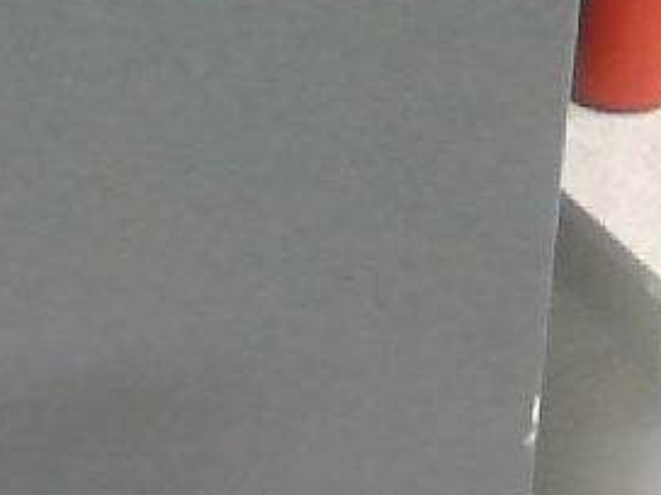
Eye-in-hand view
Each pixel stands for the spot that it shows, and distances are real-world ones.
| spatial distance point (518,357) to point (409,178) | 11.0 centimeters |
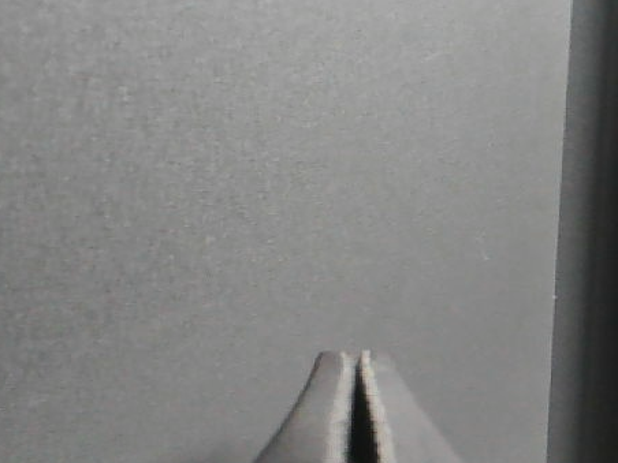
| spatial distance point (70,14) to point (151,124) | 3.0 centimeters |
